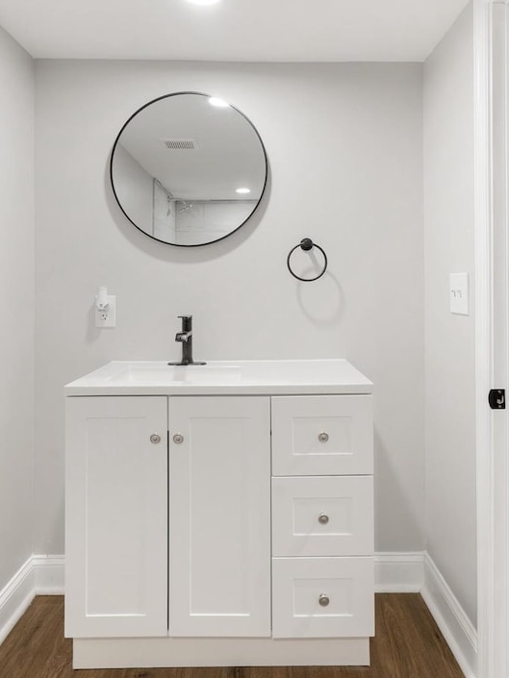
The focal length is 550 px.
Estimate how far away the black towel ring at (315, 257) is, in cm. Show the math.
Opposite edges: (306, 237), (306, 283)
Physical size ≈ 19.5 cm
Size in the image = 283 − 237 = 46 px
Depth = focal length × physical size ÷ size in the image = 550 × 19.5 ÷ 46 = 233.2 cm
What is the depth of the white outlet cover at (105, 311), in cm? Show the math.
Opposite edges: (104, 291), (104, 328)
Physical size ≈ 16.2 cm
Size in the image = 328 − 291 = 37 px
Depth = focal length × physical size ÷ size in the image = 550 × 16.2 ÷ 37 = 240.8 cm
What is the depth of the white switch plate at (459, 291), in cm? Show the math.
Opposite edges: (458, 272), (459, 315)
Physical size ≈ 15.0 cm
Size in the image = √((459 − 458)² + (315 − 272)²) = 43 px
Depth = focal length × physical size ÷ size in the image = 550 × 15.0 ÷ 43 = 191.9 cm
